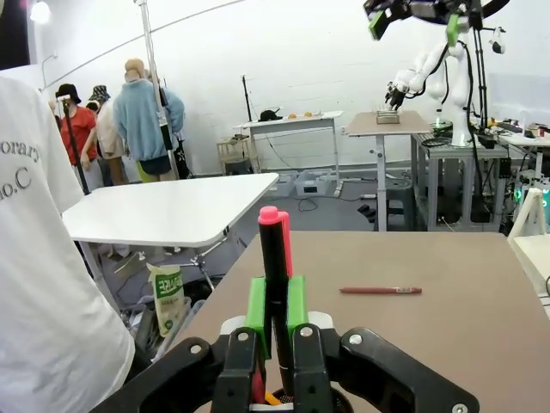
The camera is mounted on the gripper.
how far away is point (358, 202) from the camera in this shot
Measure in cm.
I'd say 321.8 cm.

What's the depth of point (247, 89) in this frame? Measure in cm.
Estimated at 401.3 cm.

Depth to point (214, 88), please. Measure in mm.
Point (214, 88) sits about 4117 mm away.

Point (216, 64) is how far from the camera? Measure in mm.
Somewhere near 3970 mm.

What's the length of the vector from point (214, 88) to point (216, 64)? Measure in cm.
It comes to 33.7 cm.

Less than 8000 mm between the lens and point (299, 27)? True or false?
True

